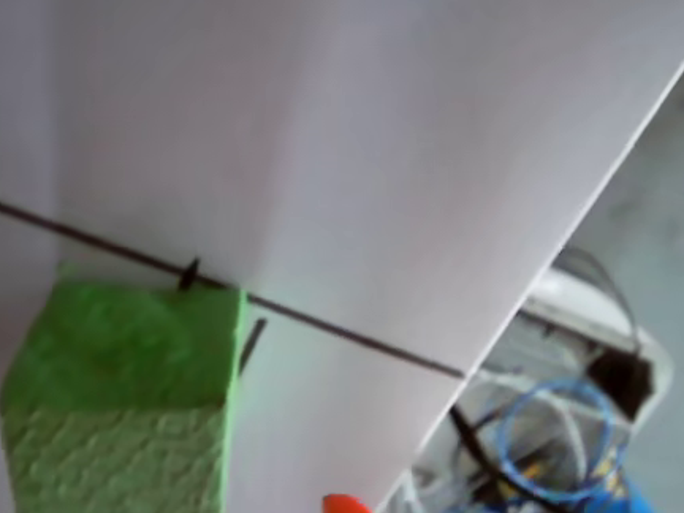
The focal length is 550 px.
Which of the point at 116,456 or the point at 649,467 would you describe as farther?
the point at 649,467

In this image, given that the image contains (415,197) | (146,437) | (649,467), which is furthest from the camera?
(649,467)

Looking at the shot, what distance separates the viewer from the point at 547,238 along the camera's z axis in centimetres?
9.5

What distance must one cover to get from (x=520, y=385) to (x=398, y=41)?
21.33 inches

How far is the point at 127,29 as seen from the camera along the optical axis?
0.08m

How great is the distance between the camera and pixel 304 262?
0.09m

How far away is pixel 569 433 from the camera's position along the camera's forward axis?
1.919 ft

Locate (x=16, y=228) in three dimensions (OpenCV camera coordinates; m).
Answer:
(-0.054, -0.005, 0.088)

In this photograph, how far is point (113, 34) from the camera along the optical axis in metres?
0.08

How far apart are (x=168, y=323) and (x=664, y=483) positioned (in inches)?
41.93

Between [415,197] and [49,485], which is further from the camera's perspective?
[415,197]

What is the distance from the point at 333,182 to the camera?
89mm

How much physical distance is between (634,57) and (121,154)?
7.8 cm

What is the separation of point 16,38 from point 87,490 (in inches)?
2.50

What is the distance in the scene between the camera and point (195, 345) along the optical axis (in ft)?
0.25

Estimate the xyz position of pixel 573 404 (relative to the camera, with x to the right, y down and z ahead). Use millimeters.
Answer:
(237, 152, 577)

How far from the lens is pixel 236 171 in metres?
0.09

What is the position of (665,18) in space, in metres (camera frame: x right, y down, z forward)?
(0.046, -0.034, 0.084)

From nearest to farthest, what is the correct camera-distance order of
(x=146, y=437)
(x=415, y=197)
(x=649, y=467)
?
(x=146, y=437)
(x=415, y=197)
(x=649, y=467)

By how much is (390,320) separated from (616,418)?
0.59 meters

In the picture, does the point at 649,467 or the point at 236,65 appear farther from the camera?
the point at 649,467

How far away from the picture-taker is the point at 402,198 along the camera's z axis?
0.298ft
